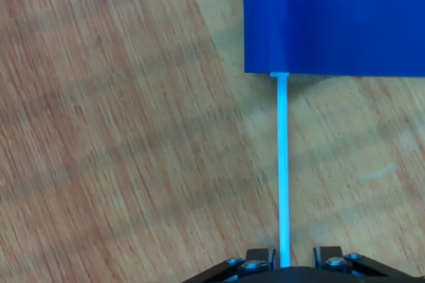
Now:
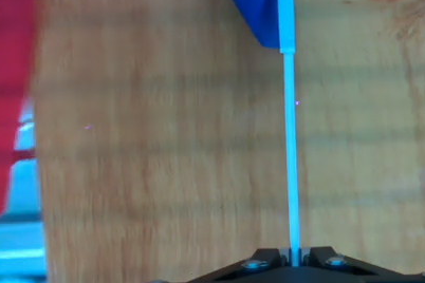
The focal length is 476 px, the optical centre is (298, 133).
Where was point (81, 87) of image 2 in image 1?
[13, 191]
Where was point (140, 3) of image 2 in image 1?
[42, 86]
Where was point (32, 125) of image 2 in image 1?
out of view
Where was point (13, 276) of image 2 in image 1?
out of view
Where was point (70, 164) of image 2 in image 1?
[29, 273]
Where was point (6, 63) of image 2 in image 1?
out of view
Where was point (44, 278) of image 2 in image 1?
out of view
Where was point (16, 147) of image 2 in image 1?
out of view
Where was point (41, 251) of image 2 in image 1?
out of view
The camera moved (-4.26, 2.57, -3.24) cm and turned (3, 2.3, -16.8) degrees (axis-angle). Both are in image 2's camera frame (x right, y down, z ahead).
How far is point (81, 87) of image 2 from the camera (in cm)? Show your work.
In image 1: (13, 191)
Lens distortion: small
Corrected for the turn = (13, 191) rotated by (-3, -2.3, 16.8) degrees = (-23, 127)
Disparity in x = -23 - 81 = -104 px
Pixels from centre = -23 - 298 = -321 px
Depth = (focal length × move right - pixels from centre × move ahead) / disparity = (476 × (-4.26) - (-321) × (-3.24)) / (-104) = (-2027.76 - 1040.04) / (-104) = -3067.8 / (-104) = 29.5 cm
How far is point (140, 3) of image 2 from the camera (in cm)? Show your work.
In image 1: (42, 86)
Lens distortion: small
Corrected for the turn = (42, 86) rotated by (-3, -2.3, 16.8) degrees = (41, 34)
Disparity in x = 41 - 140 = -99 px
Pixels from centre = 41 - 298 = -257 px
Depth = (focal length × move right - pixels from centre × move ahead) / disparity = (476 × (-4.26) - (-257) × (-3.24)) / (-99) = (-2027.76 - 832.68) / (-99) = -2860.44 / (-99) = 28.9 cm
